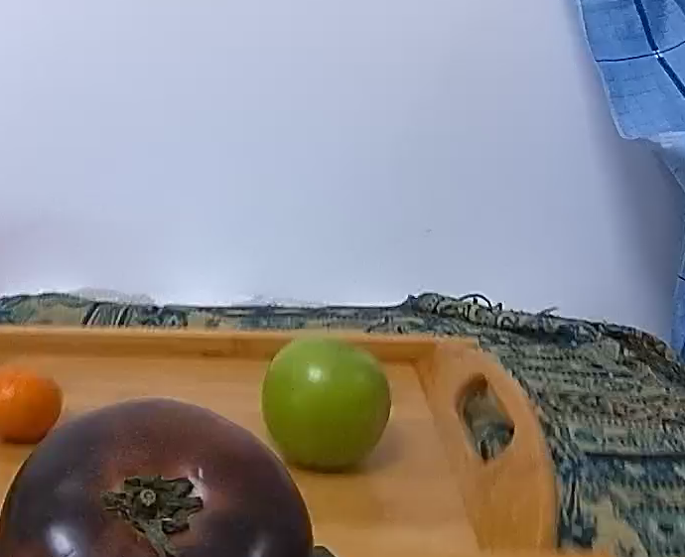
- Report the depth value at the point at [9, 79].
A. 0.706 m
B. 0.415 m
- A
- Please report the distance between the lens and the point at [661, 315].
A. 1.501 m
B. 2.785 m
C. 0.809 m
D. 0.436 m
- C
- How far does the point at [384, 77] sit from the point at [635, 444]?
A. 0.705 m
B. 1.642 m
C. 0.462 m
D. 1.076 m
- C
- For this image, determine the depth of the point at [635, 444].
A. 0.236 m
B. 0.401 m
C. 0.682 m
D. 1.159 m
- B
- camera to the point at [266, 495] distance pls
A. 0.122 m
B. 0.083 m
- A
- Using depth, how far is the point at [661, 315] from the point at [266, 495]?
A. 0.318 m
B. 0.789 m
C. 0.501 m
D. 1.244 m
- B
